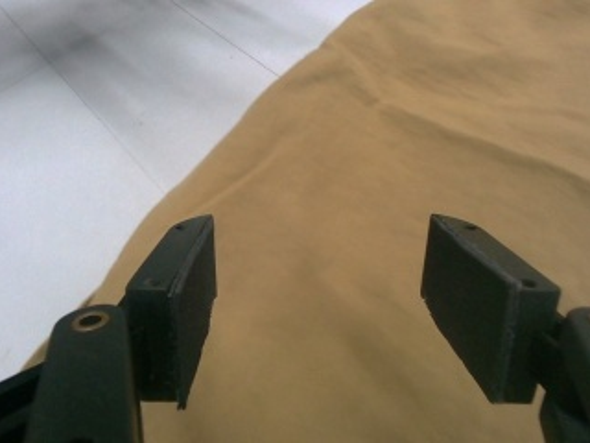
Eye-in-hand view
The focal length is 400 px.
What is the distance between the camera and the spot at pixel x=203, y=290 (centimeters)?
9.1
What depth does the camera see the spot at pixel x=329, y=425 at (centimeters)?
13.7
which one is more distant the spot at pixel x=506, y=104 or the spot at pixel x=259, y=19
spot at pixel x=259, y=19
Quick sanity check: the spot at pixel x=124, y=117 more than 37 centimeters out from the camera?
no
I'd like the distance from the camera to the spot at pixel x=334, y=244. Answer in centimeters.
16.9
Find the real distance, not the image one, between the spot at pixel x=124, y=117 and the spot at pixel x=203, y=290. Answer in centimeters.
17.4
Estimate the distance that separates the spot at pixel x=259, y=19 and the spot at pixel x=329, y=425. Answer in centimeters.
23.9
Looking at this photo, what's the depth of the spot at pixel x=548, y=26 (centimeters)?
22.4
